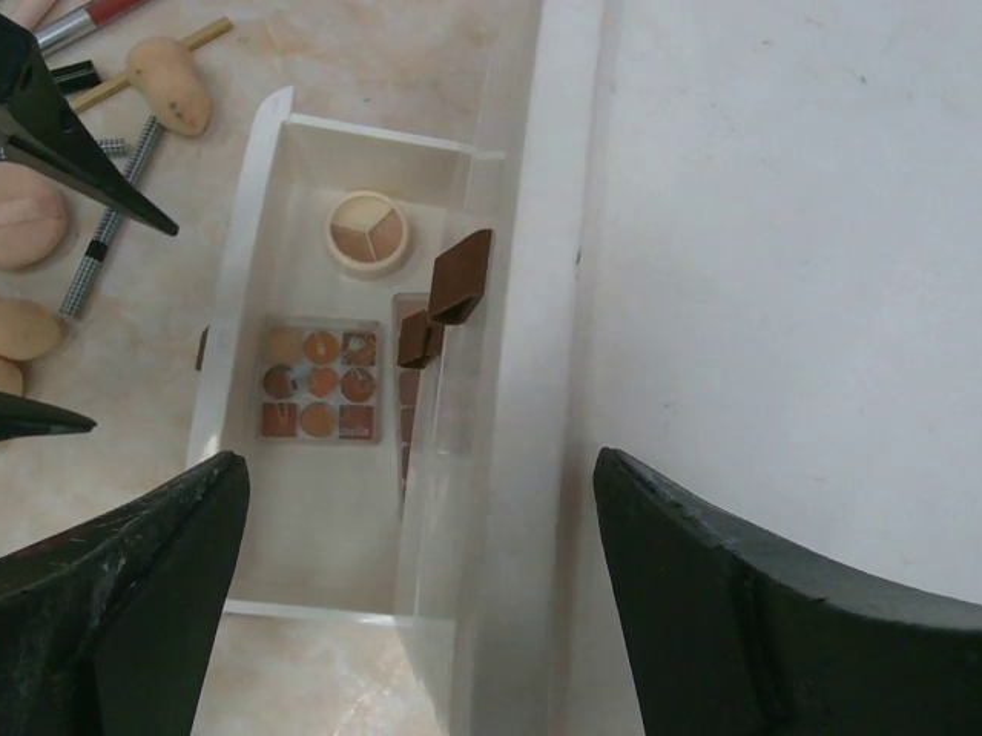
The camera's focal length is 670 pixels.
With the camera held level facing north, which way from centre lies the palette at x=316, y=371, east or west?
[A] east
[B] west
B
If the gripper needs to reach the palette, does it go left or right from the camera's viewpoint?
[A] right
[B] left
B
